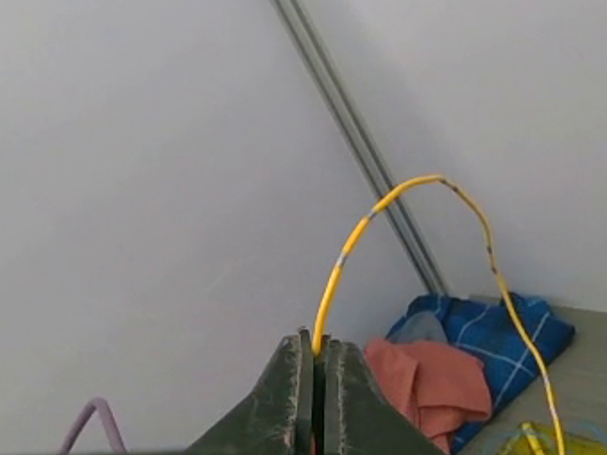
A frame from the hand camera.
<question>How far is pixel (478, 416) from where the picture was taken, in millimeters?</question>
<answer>It's 872 mm away.</answer>
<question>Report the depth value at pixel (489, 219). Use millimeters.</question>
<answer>It's roughly 1002 mm from the lens.</answer>
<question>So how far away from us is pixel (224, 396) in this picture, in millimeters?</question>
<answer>Pixel (224, 396) sits about 966 mm away.</answer>
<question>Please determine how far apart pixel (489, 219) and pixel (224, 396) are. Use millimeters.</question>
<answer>I'd say 452 mm.</answer>
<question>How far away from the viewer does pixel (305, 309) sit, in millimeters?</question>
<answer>Roughly 1039 mm from the viewpoint.</answer>
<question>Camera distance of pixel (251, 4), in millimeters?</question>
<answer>It's about 967 mm away.</answer>
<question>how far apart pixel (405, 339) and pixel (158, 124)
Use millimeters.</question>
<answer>roughly 462 mm</answer>
